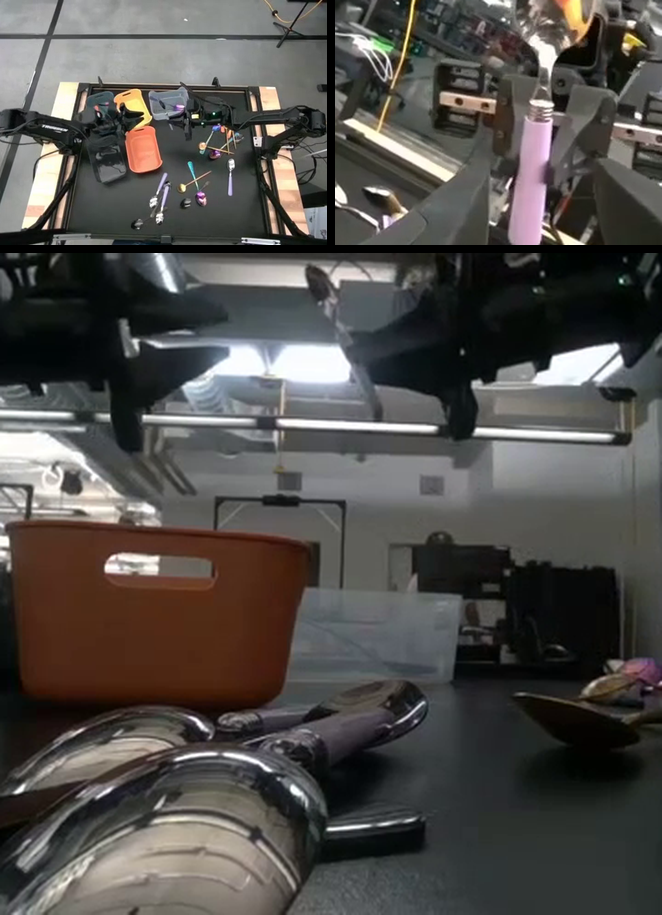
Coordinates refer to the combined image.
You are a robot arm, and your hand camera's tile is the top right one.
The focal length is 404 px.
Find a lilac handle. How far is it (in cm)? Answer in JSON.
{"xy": [530, 169], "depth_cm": 20.3}
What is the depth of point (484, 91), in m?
0.296
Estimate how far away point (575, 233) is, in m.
1.037
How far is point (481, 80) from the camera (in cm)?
29.3
